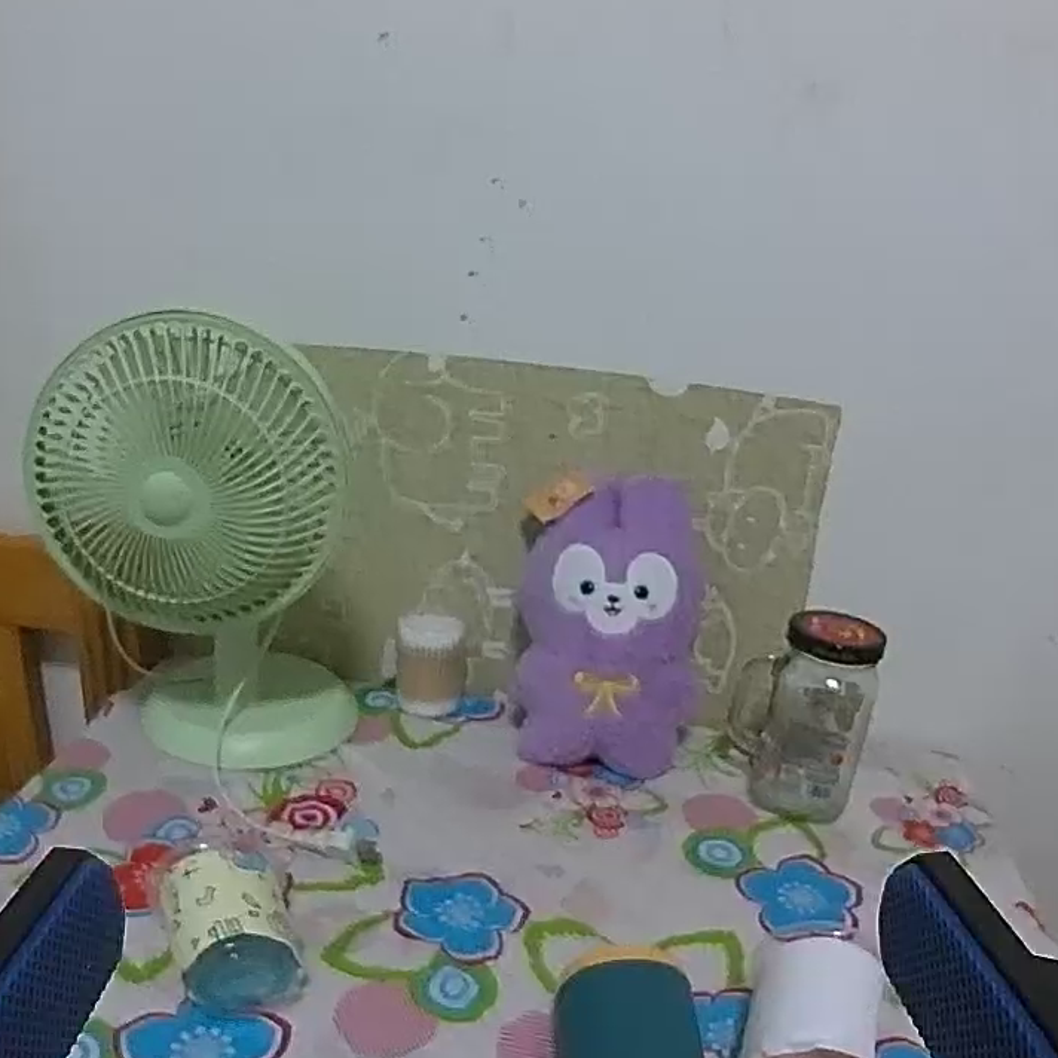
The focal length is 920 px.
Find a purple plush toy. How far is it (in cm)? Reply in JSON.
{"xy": [609, 596], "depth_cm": 66.3}
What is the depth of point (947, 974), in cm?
8.7
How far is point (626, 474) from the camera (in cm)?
71.5
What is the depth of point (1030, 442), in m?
0.663
